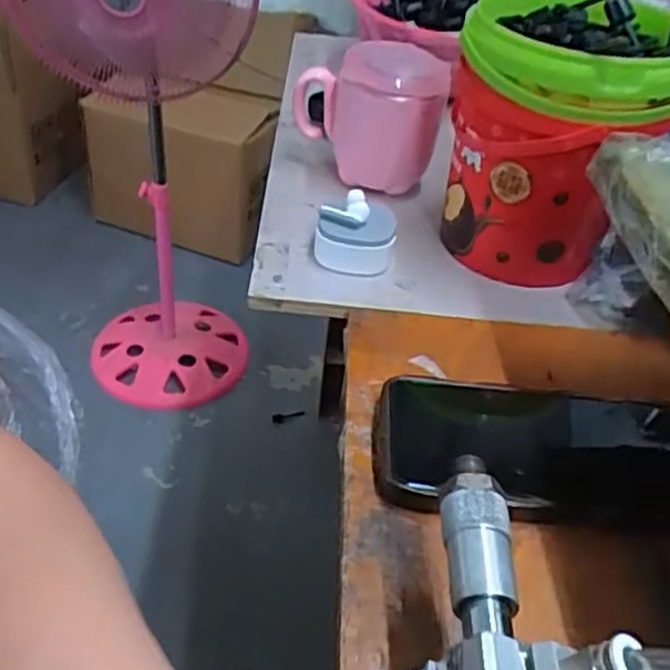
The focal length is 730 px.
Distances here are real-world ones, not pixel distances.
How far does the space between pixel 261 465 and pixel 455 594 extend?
1.07m

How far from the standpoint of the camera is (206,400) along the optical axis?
1333 millimetres

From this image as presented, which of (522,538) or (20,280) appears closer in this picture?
(522,538)

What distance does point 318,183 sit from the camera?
1.885ft

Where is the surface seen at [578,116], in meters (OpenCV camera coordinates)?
(0.131, -0.118, 0.410)

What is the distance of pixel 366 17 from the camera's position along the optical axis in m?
0.67

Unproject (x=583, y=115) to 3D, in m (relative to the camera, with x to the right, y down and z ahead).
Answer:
(0.133, -0.118, 0.409)

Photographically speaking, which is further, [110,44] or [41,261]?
[41,261]

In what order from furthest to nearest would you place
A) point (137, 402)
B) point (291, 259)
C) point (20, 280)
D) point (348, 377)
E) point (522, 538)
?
point (20, 280) → point (137, 402) → point (291, 259) → point (348, 377) → point (522, 538)

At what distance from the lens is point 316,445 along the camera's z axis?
1.33 metres

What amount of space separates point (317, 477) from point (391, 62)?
894 mm

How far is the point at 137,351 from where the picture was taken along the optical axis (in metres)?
1.40

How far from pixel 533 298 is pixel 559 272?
0.077 ft

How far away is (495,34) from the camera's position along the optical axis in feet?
1.39

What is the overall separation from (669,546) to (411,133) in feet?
1.14

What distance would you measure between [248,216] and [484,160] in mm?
1144

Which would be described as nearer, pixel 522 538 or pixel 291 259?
pixel 522 538

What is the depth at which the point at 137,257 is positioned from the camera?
5.498 ft

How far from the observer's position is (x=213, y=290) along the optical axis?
1.74 metres

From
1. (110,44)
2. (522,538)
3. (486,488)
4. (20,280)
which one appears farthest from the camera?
(20,280)

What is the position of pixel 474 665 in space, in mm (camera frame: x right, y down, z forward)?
(38, 90, 201)

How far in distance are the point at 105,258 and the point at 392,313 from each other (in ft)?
4.53

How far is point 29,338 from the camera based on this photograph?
0.87 metres
